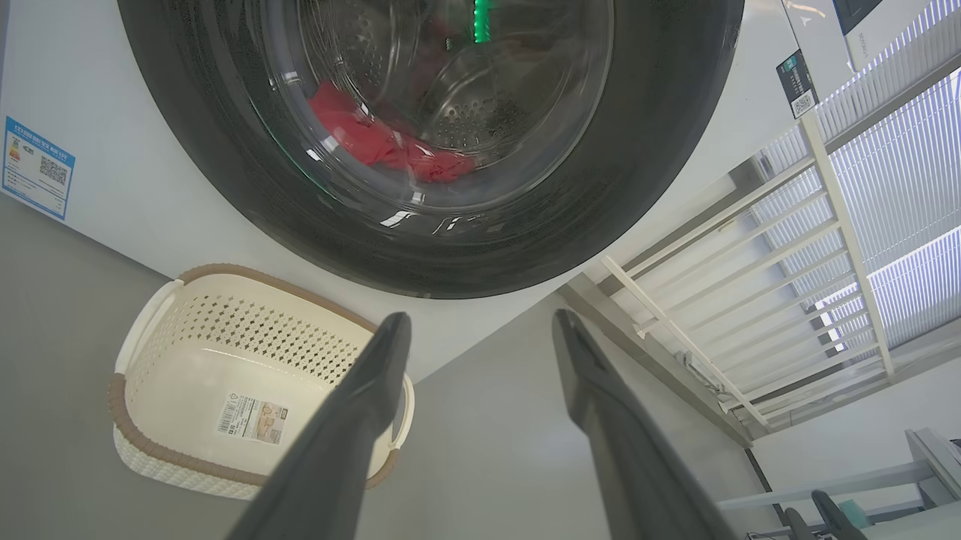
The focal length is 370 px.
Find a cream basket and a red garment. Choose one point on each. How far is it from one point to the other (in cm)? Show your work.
Cream basket: at (242, 347), depth ~ 49.4 cm
Red garment: at (369, 139), depth ~ 40.4 cm
Offset in the image plane ~ 32.4 cm
Depth offset = 49.4 - 40.4 = 9.0 cm
Total distance = sqrt(offset in the image plane**2 + depth offset**2) = sqrt(32.4**2 + 9.0**2) = 33.6 cm
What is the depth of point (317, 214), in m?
0.372
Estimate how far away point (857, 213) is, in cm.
125.7
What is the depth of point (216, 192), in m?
0.389
